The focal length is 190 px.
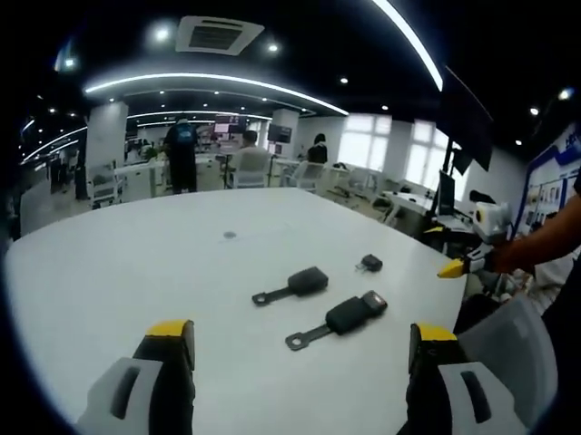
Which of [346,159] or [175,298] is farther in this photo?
[346,159]

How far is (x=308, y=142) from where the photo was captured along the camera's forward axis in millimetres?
5707

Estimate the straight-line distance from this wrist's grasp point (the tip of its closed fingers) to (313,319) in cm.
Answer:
21.6

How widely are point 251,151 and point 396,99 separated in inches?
134.97

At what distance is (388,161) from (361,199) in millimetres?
1263

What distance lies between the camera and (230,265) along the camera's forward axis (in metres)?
0.422

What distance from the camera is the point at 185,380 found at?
0.163 ft

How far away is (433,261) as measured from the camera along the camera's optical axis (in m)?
0.579

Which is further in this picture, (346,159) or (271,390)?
(346,159)

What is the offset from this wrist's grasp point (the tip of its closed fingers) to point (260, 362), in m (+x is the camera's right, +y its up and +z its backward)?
(-0.054, -0.120, -0.100)

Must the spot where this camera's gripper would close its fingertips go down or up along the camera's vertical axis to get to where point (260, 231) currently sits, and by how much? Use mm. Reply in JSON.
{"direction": "up", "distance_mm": 63}

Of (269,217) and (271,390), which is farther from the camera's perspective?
(269,217)

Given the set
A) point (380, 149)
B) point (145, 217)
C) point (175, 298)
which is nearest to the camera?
point (175, 298)

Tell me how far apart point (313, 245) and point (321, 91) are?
5.084 meters

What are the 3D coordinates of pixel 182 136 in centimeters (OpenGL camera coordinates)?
(-175.2, 145.9, -224.3)

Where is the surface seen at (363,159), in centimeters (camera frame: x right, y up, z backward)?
(173.1, 195.4, -460.8)

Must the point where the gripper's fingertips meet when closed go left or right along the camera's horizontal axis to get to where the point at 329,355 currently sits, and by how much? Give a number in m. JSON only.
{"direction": "right", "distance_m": 0.042}

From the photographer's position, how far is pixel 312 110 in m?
5.225

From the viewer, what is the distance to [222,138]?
340.5 cm

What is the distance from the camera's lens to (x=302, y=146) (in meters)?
5.832

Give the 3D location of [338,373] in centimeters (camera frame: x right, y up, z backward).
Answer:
(5.6, -19.7, -21.1)

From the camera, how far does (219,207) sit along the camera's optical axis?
0.790m

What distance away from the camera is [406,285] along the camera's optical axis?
0.429 meters

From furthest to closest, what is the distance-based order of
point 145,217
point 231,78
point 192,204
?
point 231,78, point 192,204, point 145,217

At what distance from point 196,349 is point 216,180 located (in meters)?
3.498

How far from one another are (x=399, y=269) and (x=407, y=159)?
435.8cm

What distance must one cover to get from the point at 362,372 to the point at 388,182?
4.617 meters
